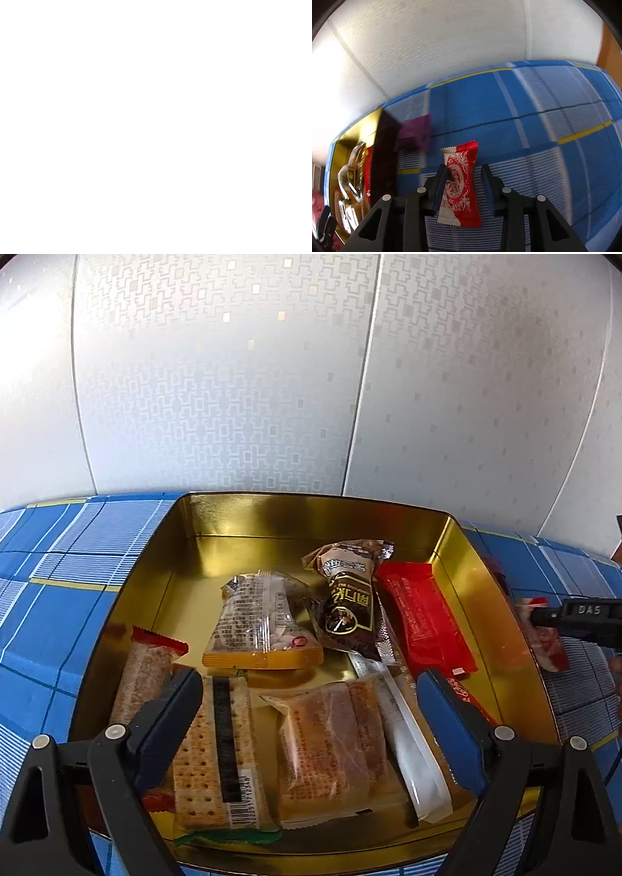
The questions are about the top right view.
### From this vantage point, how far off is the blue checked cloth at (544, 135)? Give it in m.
around 0.118 m

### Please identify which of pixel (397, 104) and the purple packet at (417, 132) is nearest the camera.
the purple packet at (417, 132)

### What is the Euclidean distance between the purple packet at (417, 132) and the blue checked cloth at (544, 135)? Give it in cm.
around 15.5 cm

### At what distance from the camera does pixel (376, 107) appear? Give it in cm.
around 28.9 cm

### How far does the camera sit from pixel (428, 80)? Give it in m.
around 0.260 m

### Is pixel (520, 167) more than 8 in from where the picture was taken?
no

